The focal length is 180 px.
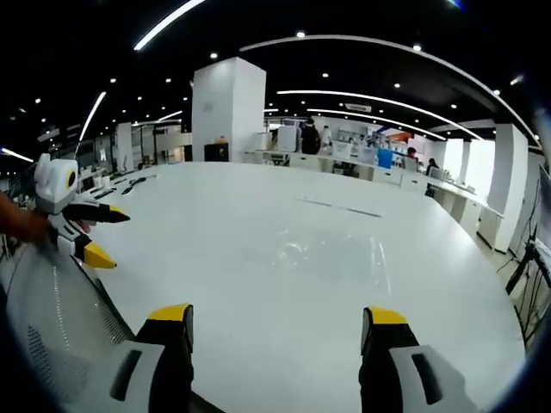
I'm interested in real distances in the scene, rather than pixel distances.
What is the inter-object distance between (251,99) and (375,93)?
3.516 m

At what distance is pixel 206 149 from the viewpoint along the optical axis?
97.76 inches

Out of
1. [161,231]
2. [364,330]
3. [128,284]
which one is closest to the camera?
[364,330]

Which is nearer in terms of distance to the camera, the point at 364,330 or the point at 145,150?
the point at 364,330

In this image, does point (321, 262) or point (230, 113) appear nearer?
point (321, 262)

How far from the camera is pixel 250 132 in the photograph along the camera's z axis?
273.0cm

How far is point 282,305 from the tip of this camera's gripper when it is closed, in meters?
0.112

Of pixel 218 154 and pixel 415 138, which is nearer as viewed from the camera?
pixel 218 154

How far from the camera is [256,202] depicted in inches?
22.67

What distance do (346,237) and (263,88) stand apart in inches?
135.32

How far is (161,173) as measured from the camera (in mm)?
1089

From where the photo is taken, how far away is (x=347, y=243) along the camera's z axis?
0.375 meters

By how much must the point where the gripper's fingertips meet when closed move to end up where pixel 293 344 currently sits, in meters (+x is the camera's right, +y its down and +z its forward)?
(0.008, 0.083, 0.043)

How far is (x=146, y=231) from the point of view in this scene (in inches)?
14.58

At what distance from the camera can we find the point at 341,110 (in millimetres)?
4904

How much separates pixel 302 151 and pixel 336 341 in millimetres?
2530

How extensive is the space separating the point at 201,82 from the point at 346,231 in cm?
335.0

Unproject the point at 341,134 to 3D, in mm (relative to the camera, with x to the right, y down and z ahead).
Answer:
(2139, -2856, 5215)

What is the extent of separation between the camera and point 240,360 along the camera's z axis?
0.147 metres

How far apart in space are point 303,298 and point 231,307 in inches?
3.94

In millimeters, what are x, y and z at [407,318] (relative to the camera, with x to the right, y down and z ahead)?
(190, 141, 183)

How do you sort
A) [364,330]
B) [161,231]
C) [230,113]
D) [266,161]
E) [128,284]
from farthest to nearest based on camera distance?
[266,161] → [230,113] → [161,231] → [128,284] → [364,330]

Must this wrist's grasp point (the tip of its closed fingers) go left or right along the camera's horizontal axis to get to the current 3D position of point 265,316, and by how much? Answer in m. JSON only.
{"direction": "left", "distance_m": 0.025}

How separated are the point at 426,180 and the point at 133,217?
3.075 m

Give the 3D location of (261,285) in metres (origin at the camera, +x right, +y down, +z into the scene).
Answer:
(-0.022, 0.095, 0.258)

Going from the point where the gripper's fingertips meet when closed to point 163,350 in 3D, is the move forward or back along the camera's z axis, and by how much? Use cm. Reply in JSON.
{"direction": "back", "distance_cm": 7.5}

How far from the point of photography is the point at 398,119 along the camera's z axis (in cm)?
448.0
